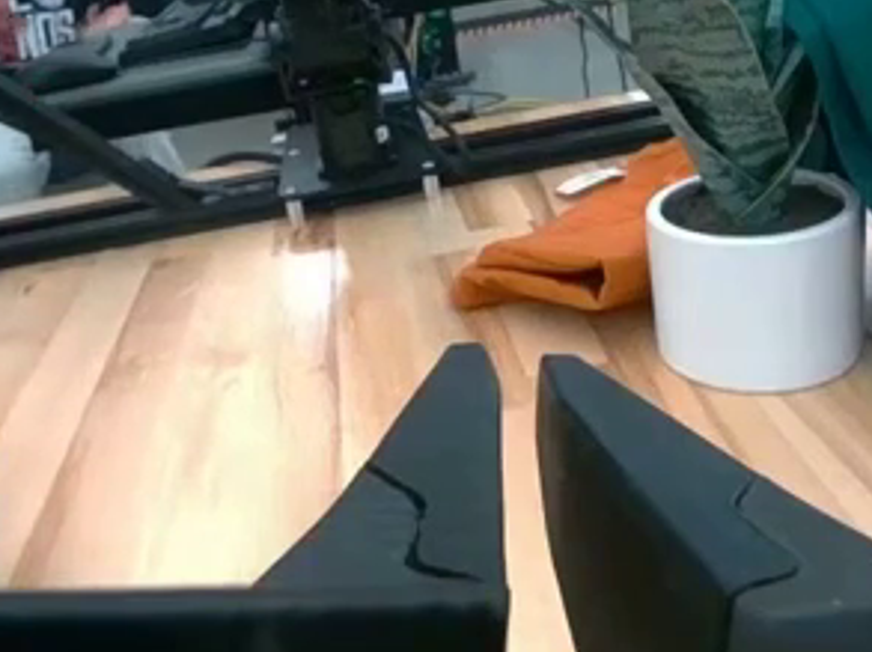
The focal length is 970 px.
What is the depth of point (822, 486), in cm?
36.9
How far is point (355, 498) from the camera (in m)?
0.068
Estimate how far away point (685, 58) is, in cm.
38.7
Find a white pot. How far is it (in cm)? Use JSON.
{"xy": [754, 293], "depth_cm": 41.6}
